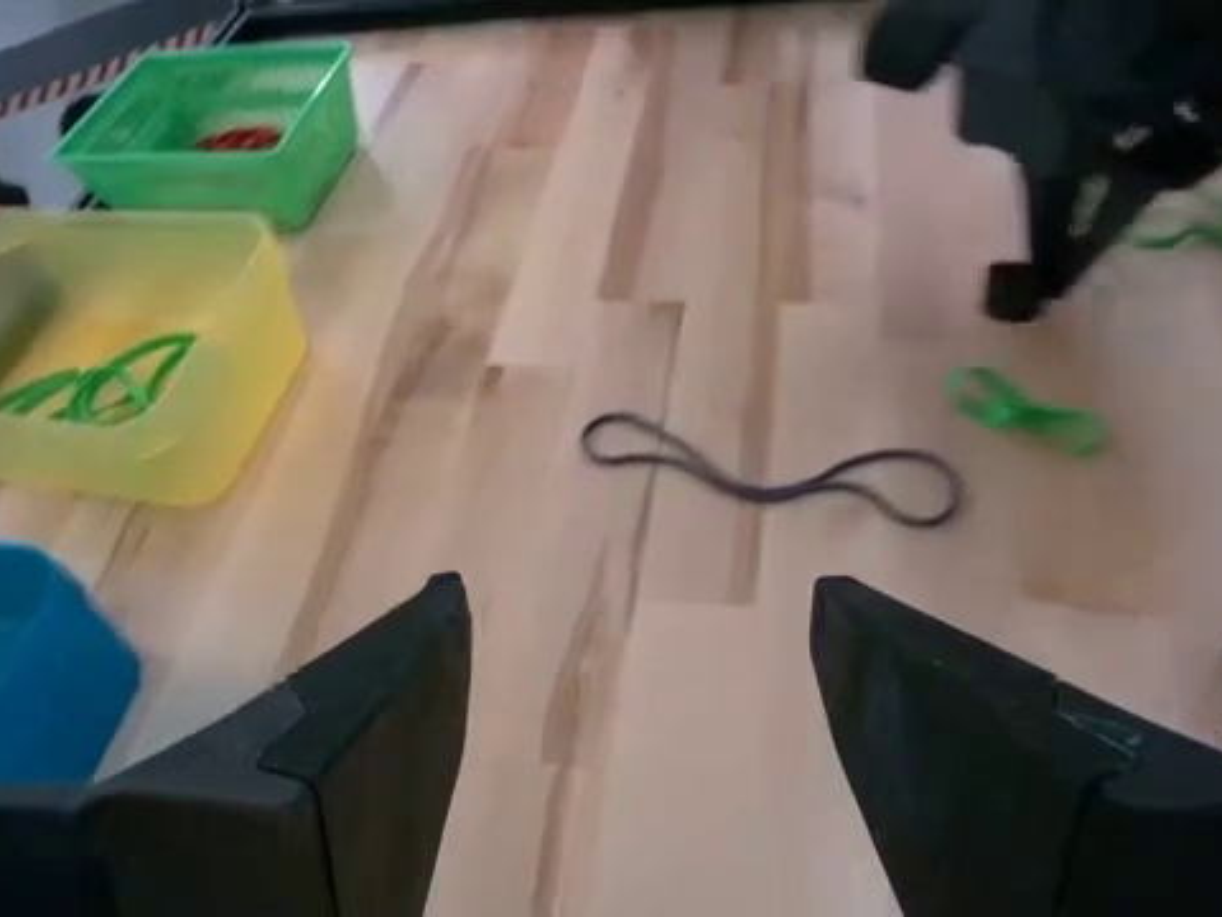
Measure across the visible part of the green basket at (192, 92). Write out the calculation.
Physical size: about 16.4 cm
Opposite edges: (64, 137), (355, 137)
Apparent size = 355 - 64 = 291 px
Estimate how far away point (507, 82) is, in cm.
53.1
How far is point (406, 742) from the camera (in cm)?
7.7
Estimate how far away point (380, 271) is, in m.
0.439
